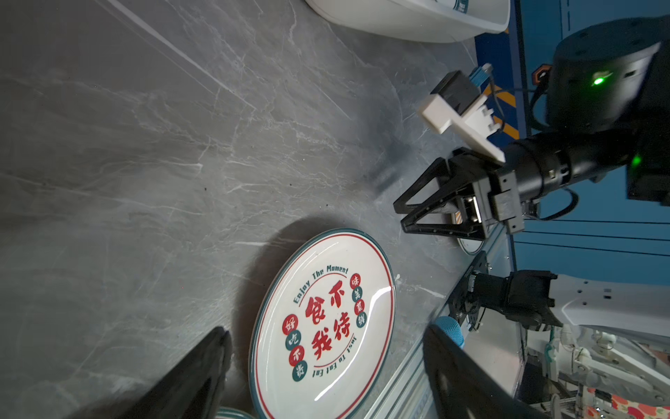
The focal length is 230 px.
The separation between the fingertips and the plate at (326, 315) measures 7.1 in.
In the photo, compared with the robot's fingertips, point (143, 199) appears higher.
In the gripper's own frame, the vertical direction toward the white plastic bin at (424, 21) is up.
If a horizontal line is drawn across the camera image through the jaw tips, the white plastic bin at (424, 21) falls above it.
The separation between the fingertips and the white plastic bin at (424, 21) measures 12.7 in.
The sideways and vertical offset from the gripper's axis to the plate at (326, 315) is 0.1 in right and 5.2 in down.
